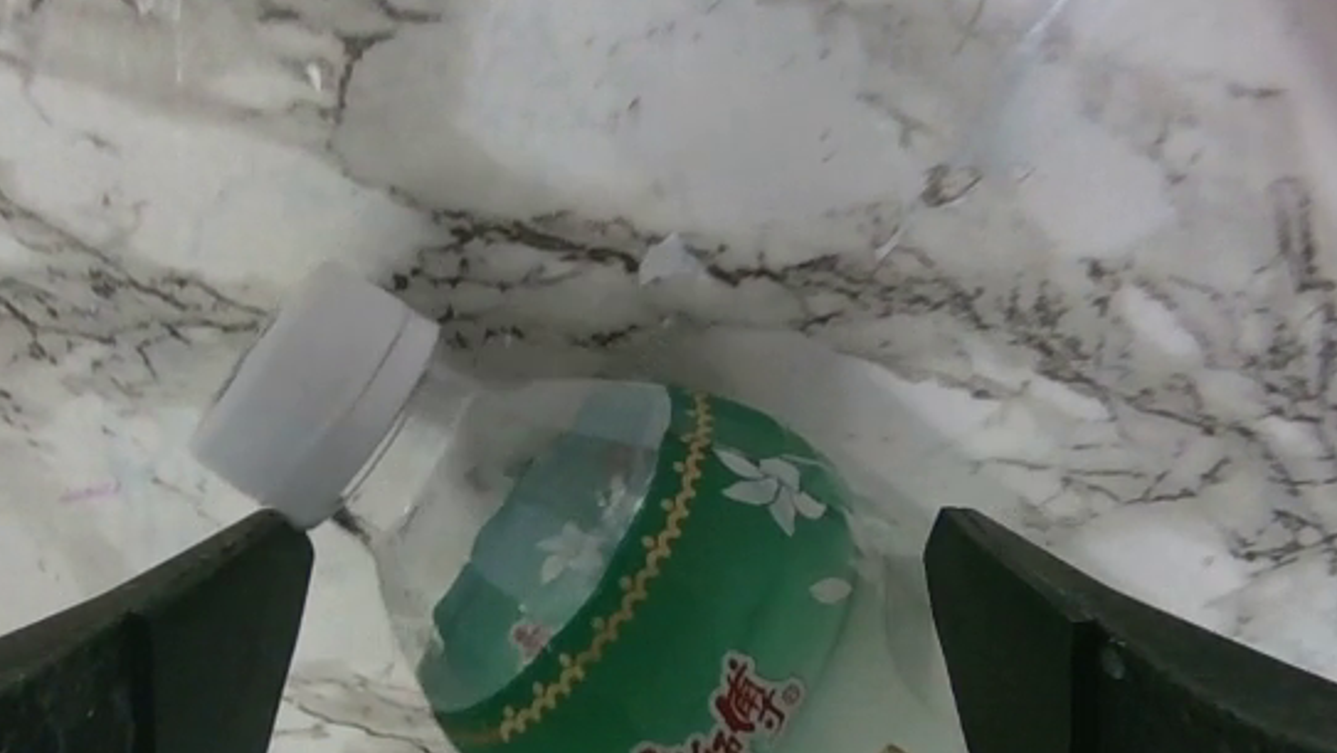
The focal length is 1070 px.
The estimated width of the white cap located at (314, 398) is 0.020 metres.
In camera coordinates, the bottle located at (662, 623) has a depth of 0.119 metres.
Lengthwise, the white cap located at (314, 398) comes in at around 0.031 metres.
